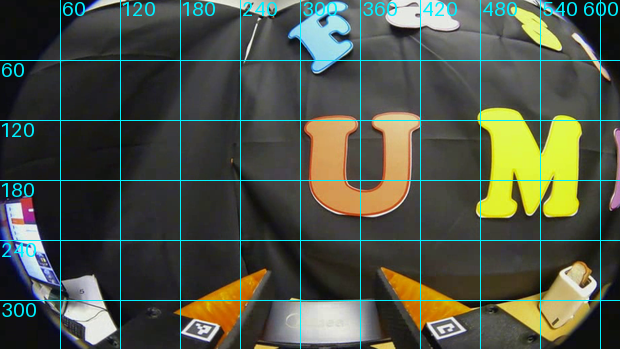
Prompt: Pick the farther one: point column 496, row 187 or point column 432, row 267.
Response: point column 432, row 267

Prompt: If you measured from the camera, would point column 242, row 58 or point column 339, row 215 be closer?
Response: point column 339, row 215

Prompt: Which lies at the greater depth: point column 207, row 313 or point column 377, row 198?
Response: point column 377, row 198

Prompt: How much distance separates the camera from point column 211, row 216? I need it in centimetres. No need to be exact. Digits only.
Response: 64

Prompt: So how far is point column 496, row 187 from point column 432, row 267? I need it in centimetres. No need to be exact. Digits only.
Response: 27

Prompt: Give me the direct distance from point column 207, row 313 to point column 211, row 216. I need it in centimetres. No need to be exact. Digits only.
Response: 63

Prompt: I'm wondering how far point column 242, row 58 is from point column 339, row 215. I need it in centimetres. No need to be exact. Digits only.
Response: 76

